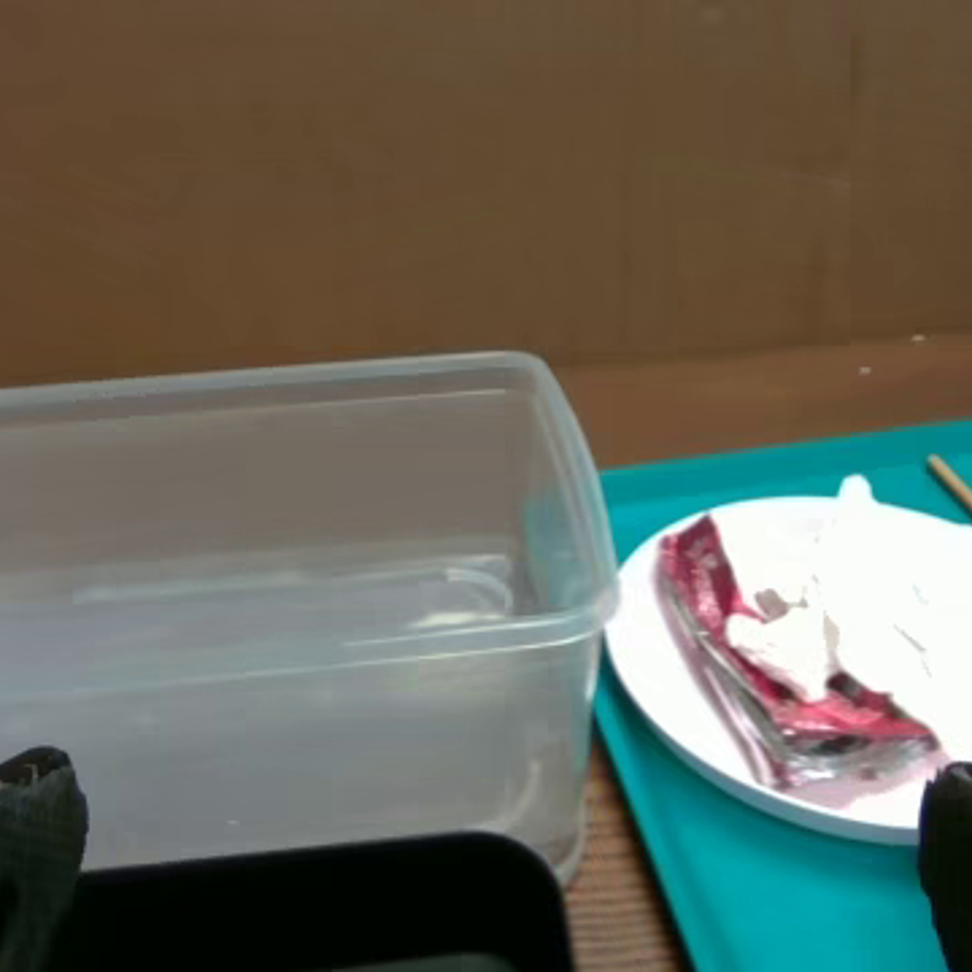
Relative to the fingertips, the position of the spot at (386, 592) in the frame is higher.
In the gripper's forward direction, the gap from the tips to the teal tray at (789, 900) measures 0.109 m.
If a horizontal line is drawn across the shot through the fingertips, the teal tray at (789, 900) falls below it.
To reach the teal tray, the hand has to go right.
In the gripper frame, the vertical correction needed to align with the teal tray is 0.152 m down.
